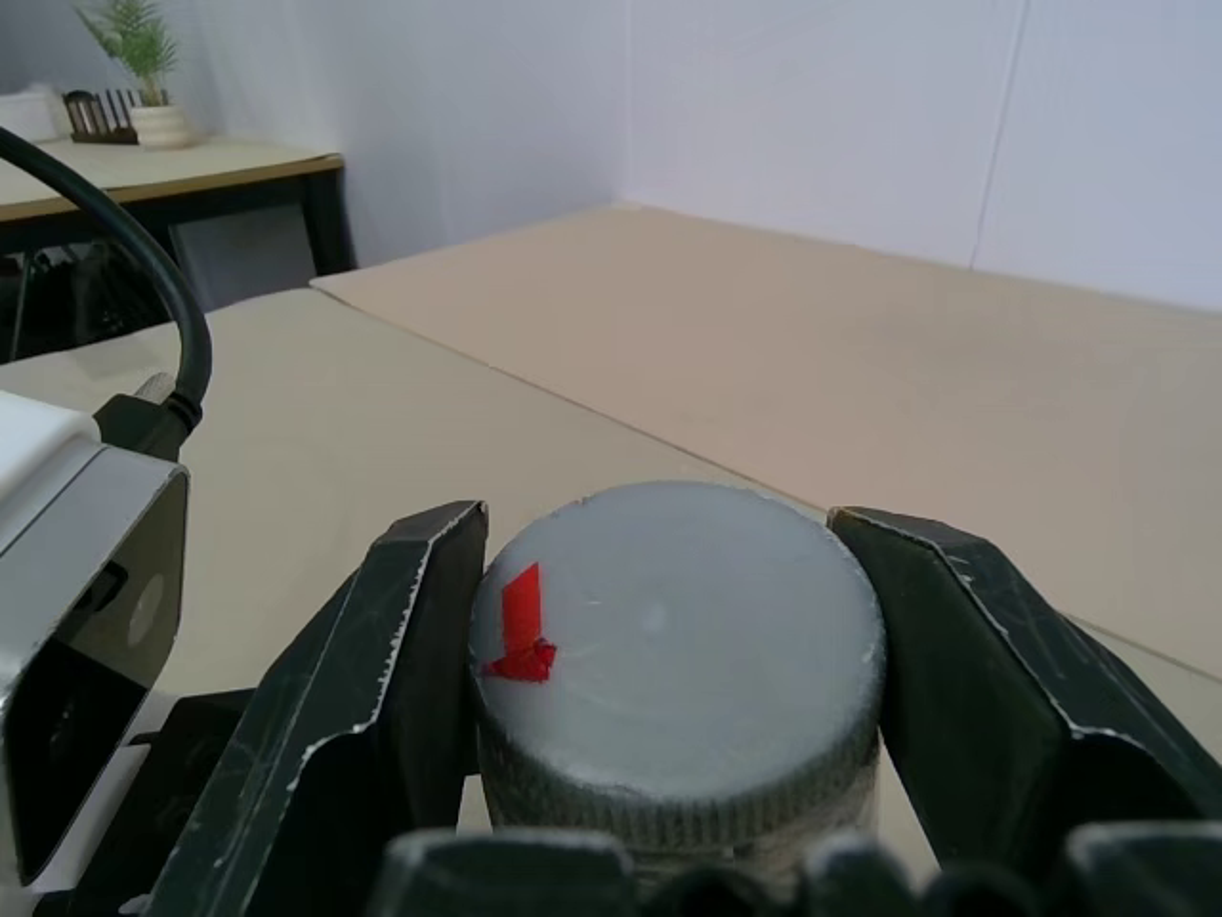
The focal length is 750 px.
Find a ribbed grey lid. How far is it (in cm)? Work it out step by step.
Pixel: (701, 711)
Edge pixels: (472, 665), (883, 665)
Apparent size = 883 − 472 = 411 px
Physical size ≈ 4.3 cm
Depth = focal length × physical size / apparent size = 750 × 4.3 / 411 = 7.8 cm
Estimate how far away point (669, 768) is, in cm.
6.9
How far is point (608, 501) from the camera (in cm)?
9.9
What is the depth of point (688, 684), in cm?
7.6
